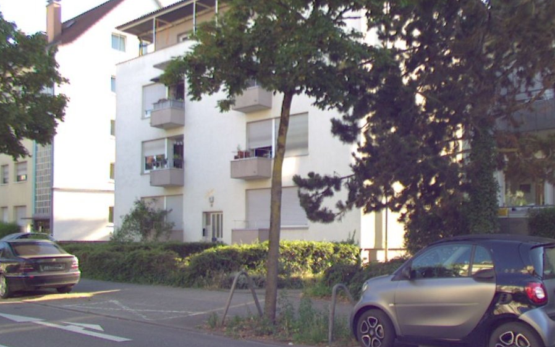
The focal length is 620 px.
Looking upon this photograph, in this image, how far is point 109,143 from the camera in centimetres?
4011

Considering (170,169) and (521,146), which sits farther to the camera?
(170,169)

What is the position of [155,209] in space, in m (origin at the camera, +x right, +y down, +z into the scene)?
(-6.10, 1.81, 31.10)

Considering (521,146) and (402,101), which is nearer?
(402,101)

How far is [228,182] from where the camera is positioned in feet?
89.4

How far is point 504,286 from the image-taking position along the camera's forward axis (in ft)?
22.3

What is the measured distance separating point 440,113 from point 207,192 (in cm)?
1716

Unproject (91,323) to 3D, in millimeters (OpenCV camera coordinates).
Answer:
(-3329, 2622, 11068)

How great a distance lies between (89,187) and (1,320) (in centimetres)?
2826

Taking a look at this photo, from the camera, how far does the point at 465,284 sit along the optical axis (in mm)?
7092

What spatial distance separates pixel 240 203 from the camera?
26.6 m

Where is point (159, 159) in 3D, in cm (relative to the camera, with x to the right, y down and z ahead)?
(-654, -70, 3483)

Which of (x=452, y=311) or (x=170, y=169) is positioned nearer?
(x=452, y=311)

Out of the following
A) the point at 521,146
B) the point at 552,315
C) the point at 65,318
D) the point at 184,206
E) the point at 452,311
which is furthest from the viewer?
the point at 184,206

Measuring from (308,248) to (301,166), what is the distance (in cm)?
502

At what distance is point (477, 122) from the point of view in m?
13.7

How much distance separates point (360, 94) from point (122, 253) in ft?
47.1

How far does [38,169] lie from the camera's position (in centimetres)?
3877

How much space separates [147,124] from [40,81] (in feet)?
38.0

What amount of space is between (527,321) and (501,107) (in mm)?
7358

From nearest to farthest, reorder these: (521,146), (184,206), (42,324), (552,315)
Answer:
(552,315) < (42,324) < (521,146) < (184,206)

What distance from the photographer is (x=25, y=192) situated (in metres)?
39.7

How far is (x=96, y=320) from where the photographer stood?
11.6 meters
